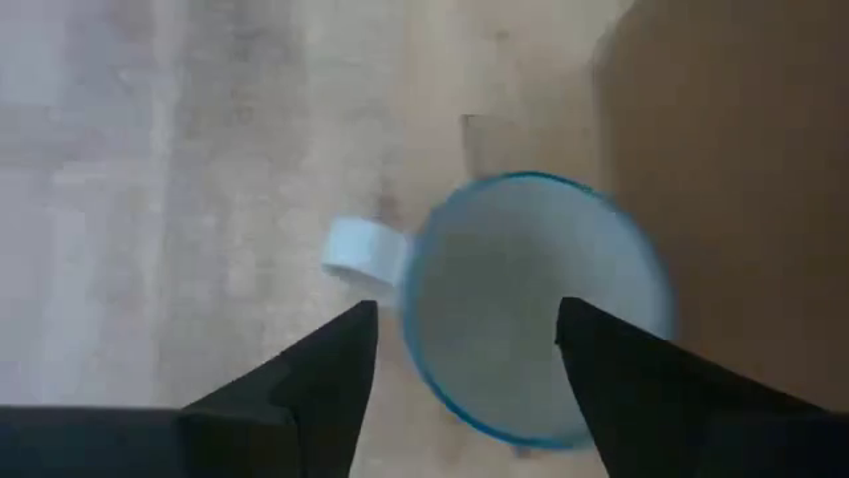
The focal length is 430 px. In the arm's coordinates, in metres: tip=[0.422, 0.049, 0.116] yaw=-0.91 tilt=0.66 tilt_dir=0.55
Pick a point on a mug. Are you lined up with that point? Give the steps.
Mug: pixel (525, 240)
Going straight down, the gripper lands at: (447, 327)
Error right in the picture ≈ 0.028 m
Error up in the picture ≈ 0.031 m
Picture right, in the arm's axes = (cos(yaw), sin(yaw)) = (cos(-0.91), sin(-0.91)) = (0.614, -0.790)
Picture up, in the arm's axes = (-sin(yaw), cos(yaw)) = (0.790, 0.614)
Move = error right × picture right + error up × picture up = 0.028 × (0.614, -0.790) + 0.031 × (0.790, 0.614) = (0.042, -0.003) m
Target = tip + move = (0.422, 0.049) + (0.042, -0.003) = (0.464, 0.046) m
Distance to move = √(0.042² + (-0.003)²) = 0.042 m
Lined up (within 0.02 m)? 0.042 ≥ 0.02, so no
